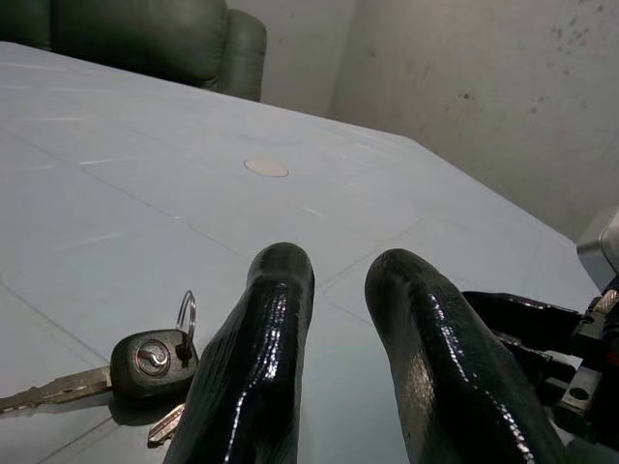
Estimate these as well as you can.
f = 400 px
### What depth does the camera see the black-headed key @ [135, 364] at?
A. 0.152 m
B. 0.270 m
A

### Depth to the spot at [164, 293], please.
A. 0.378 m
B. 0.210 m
B

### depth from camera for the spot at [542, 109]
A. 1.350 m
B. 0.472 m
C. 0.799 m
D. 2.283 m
C

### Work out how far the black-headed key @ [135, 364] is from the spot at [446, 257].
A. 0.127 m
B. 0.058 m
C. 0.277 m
C

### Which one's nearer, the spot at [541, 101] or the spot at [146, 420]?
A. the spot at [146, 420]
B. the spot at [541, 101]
A

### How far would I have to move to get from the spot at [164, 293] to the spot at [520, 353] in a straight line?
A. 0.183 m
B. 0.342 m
A

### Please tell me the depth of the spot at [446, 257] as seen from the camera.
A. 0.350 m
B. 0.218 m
A

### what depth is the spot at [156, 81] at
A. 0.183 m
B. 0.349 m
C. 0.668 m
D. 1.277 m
C

